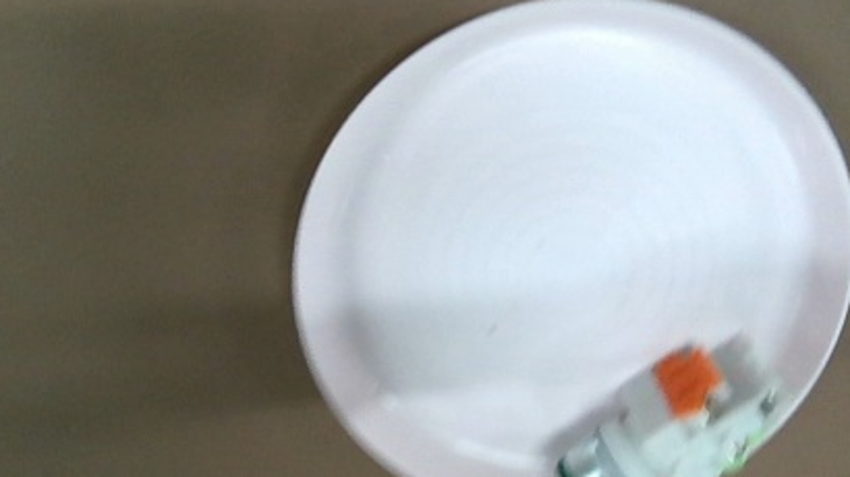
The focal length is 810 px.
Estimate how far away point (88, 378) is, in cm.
29.0
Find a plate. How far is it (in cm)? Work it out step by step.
Location: (589, 185)
Endpoints: (297, 317), (842, 163)
Size in pixels = √((842 − 297)² + (317 − 163)²) = 566 px
True size ≈ 18.2 cm
Depth = focal length × true size ÷ size in pixels = 810 × 18.2 ÷ 566 = 26.0 cm
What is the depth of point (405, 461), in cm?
29.1
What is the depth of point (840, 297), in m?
0.268
